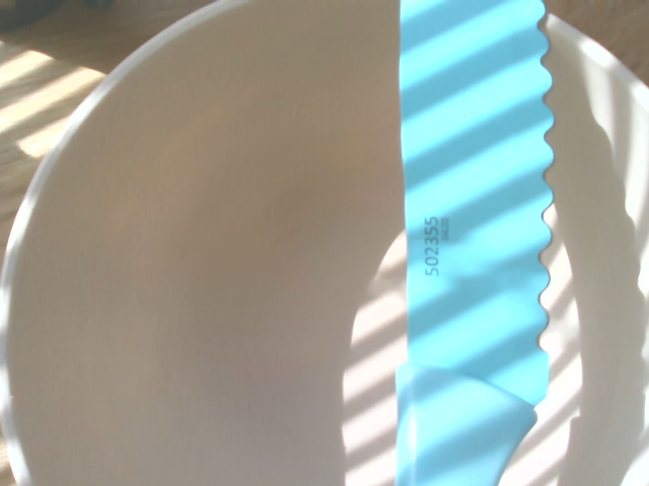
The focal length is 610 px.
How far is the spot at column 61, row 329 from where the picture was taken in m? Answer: 0.186
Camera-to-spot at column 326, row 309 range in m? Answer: 0.254
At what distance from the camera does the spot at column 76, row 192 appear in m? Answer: 0.188
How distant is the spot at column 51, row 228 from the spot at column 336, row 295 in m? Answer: 0.115
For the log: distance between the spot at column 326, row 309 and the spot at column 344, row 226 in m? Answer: 0.036
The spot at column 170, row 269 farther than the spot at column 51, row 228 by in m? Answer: 0.044
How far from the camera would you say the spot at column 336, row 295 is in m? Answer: 0.255
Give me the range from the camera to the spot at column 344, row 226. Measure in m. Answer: 0.259
